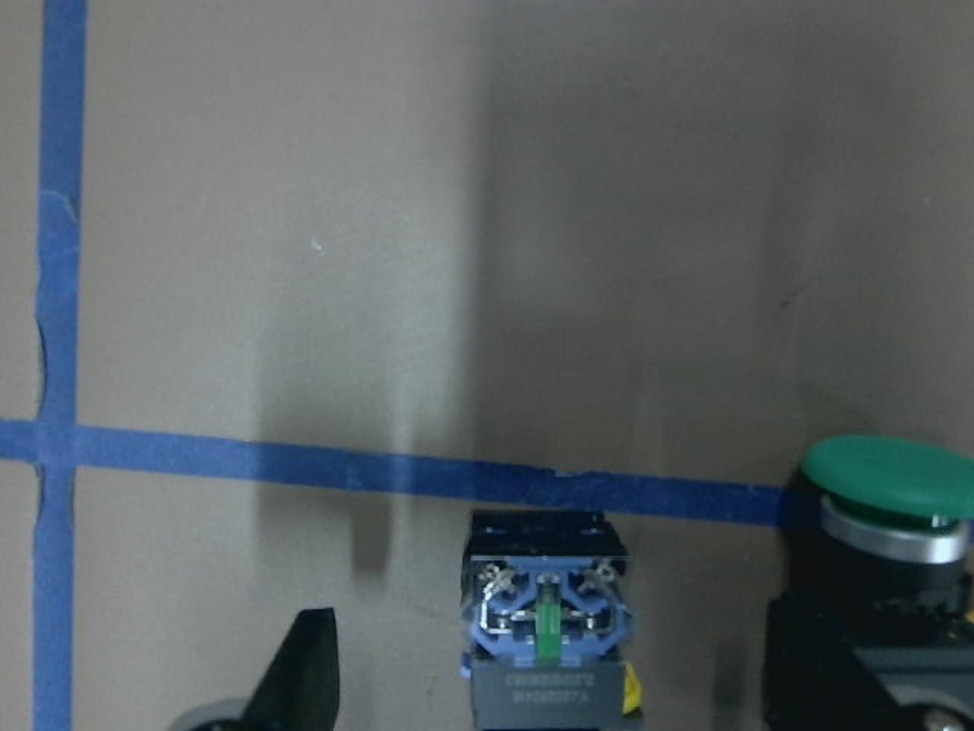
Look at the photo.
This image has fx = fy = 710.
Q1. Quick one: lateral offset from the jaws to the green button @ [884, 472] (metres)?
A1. Looks like 0.069 m to the right.

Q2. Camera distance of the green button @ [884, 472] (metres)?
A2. The depth is 0.146 m.

